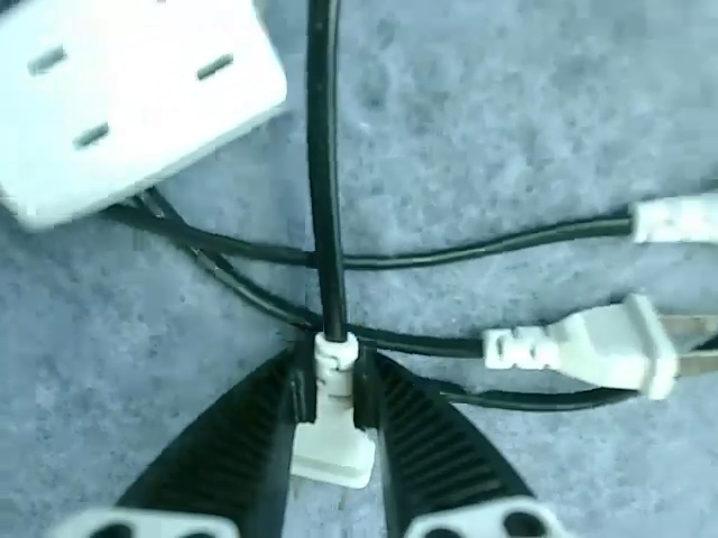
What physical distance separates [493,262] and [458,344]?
0.071 feet

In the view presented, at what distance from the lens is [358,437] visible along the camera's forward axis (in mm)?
127

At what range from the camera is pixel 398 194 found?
0.363 ft

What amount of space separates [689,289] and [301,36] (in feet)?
0.347

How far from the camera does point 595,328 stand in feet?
0.378

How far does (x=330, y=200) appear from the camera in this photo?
0.310 feet

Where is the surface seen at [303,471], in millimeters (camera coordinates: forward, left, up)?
(132, 18, -52)

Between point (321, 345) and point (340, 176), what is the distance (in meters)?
0.038

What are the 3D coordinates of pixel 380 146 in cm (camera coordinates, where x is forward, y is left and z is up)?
(10.6, -0.2, 2.6)

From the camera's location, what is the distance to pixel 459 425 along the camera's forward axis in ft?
0.320

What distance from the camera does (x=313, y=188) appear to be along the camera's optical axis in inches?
3.70

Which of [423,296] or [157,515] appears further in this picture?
[423,296]

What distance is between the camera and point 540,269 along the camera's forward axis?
0.119 m

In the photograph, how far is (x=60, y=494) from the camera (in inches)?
5.58

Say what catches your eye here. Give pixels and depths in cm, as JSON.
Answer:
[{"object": "white plug", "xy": [331, 457], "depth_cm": 13.0}, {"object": "outlet block", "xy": [125, 91], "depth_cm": 8.0}]

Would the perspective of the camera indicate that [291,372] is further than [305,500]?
No
